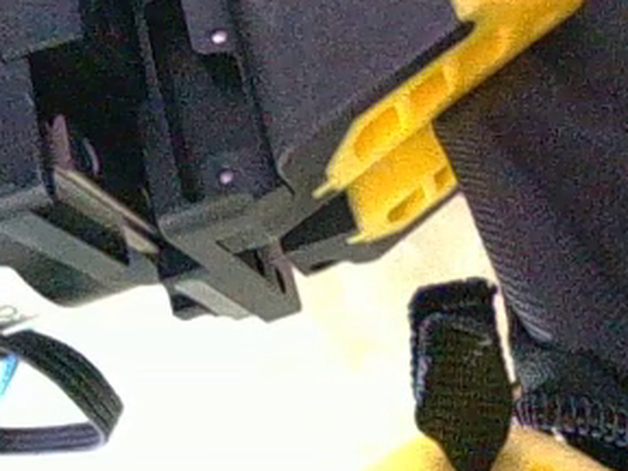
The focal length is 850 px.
Q: depth from camera for the spot at 397,356
A: 27.5 cm
Q: What's the distance from my viewpoint to the spot at 489,404?
A: 8.7 cm
Q: Measure how far the spot at 288,402 and the spot at 441,216 are from each other.
A: 9.1 cm
